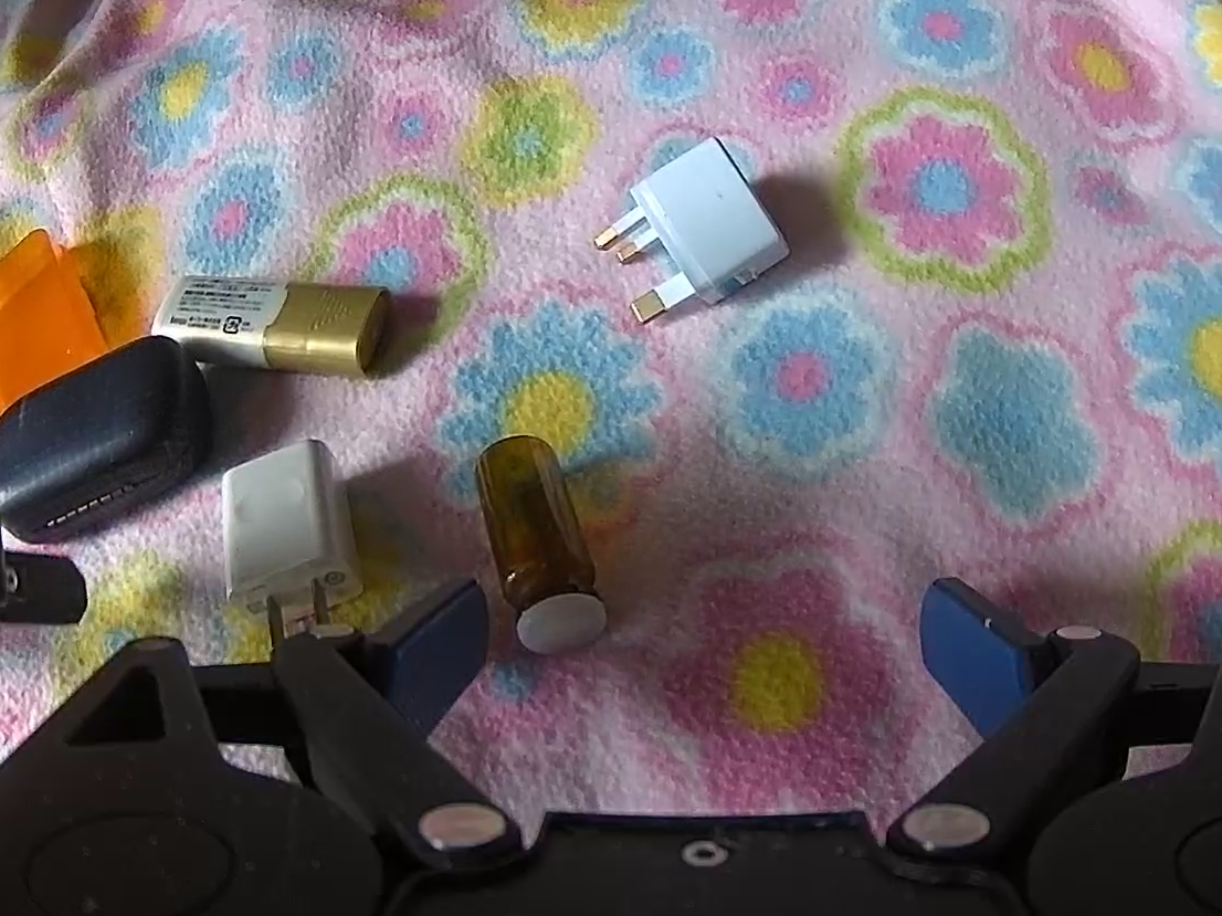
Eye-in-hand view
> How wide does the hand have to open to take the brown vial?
0.8 in.
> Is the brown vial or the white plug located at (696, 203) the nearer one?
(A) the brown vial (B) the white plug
(A) the brown vial
